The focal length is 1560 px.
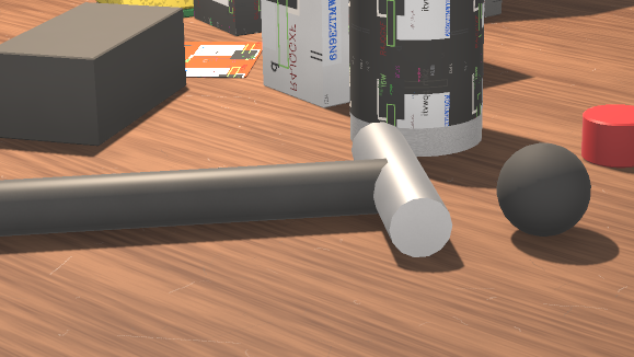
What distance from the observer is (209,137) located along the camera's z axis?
0.824 m

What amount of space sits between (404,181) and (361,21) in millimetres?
135

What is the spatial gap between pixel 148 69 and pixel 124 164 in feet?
0.320

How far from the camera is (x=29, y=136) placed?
2.701 feet

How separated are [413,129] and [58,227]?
0.195 metres

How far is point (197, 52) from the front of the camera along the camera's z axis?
99.4 centimetres

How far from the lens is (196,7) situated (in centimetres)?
107.9

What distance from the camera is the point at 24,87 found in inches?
32.07

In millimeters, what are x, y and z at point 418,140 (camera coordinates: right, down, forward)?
(51, -19, 784)

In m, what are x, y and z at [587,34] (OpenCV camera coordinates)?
(0.177, -0.094, 1.023)

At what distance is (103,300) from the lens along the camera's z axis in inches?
24.47

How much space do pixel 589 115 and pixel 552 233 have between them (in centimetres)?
12.1

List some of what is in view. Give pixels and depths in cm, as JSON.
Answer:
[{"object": "cylinder", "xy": [618, 136], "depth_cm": 75.9}, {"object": "hammer", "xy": [154, 200], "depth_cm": 68.2}, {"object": "card", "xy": [220, 58], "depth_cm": 97.7}, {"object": "ball", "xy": [543, 189], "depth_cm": 65.6}]

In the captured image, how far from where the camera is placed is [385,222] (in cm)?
66.2

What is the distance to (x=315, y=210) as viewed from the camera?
2.278 feet
